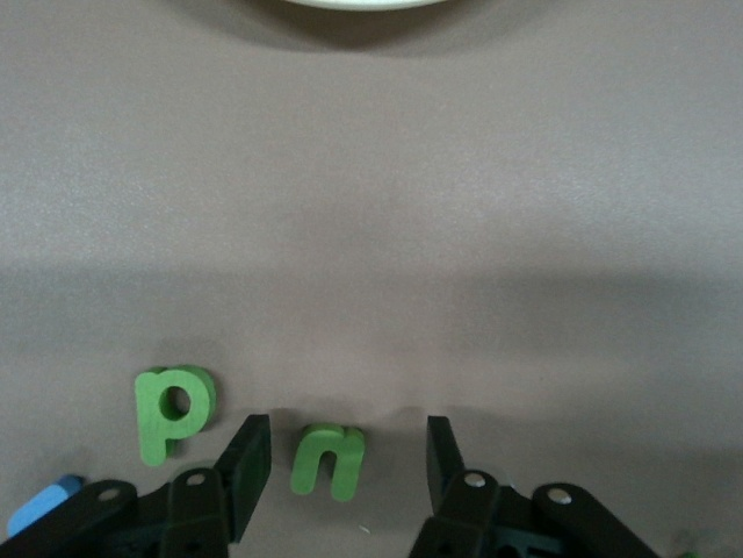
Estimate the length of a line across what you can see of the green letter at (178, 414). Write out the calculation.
Physical size ≈ 2.5 cm
Opposite edges: (138, 418), (212, 411)
Size in pixels = √((212 - 138)² + (418 - 411)²) = 74 px
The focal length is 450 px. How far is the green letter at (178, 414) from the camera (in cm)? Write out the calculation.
Depth = focal length · physical size / size in pixels = 450 · 2.5 / 74 = 15.2 cm
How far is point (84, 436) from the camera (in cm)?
15.6
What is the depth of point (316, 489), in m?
0.16
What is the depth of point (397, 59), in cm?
15.9
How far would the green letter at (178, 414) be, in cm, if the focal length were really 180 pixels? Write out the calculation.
Depth = focal length · physical size / size in pixels = 180 · 2.5 / 74 = 6.1 cm
